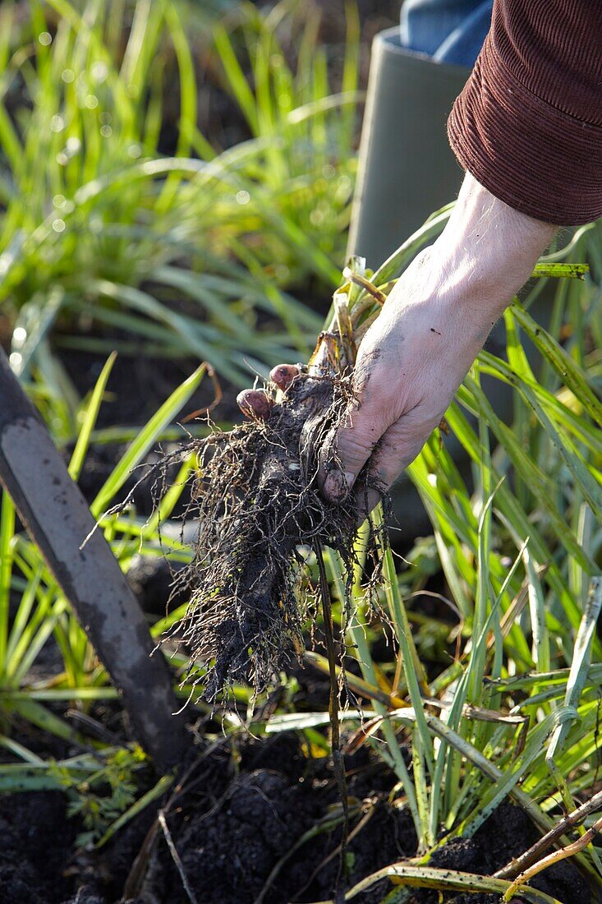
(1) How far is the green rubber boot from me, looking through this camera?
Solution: 93.0 centimetres
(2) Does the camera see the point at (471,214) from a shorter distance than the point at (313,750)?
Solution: yes
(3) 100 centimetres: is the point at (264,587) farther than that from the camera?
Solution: no
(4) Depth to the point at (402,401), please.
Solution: 59.2 centimetres
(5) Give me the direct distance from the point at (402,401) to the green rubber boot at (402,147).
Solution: 40.0 centimetres
